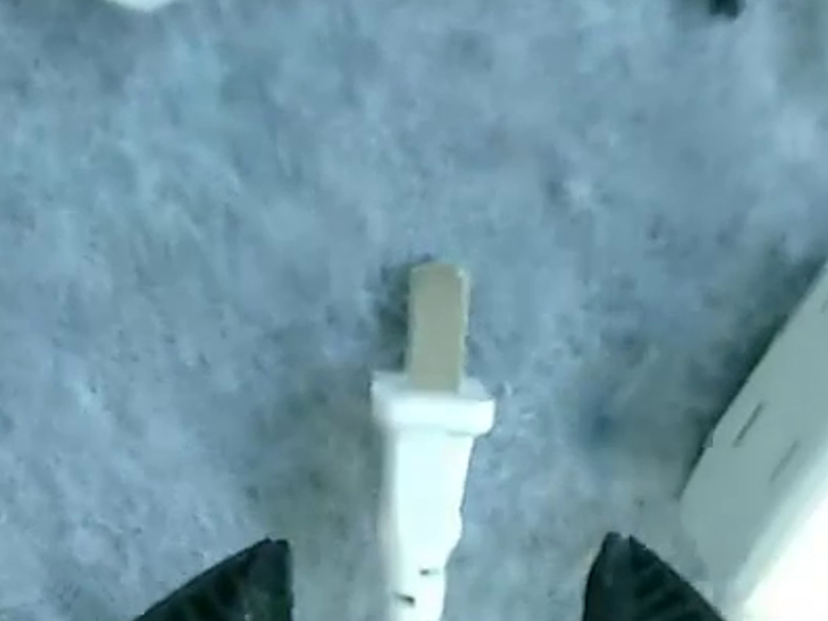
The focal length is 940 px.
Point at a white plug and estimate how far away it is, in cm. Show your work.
Pixel: (431, 410)
Opposite edges: (426, 264), (443, 602)
Apparent span = sqrt((443 - 426)^2 + (602 - 264)^2) = 338 px
True span ≈ 4.6 cm
Distance = focal length * true span / apparent span = 940 * 4.6 / 338 = 12.8 cm
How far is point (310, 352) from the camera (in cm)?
13.0
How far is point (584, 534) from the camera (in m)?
0.141
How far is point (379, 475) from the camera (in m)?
0.136
